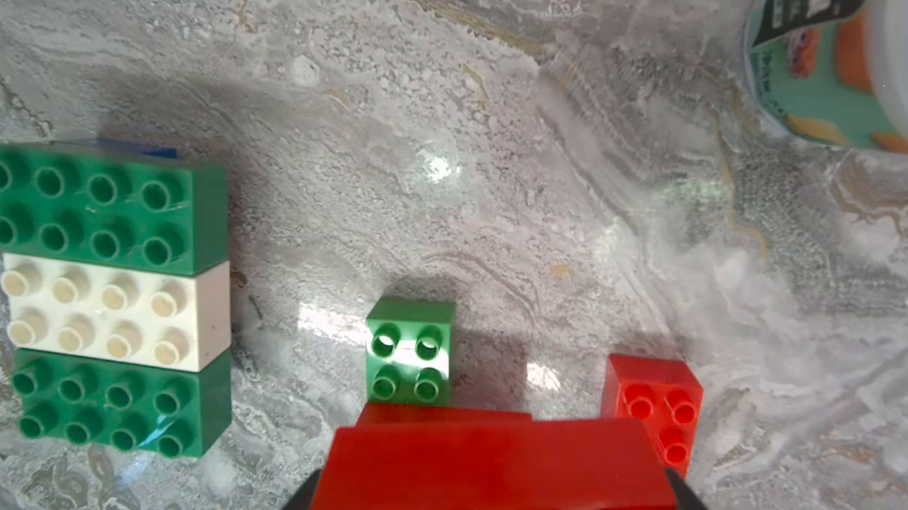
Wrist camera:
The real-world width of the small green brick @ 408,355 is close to 3.1 cm.
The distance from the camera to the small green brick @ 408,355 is 17.2 cm.
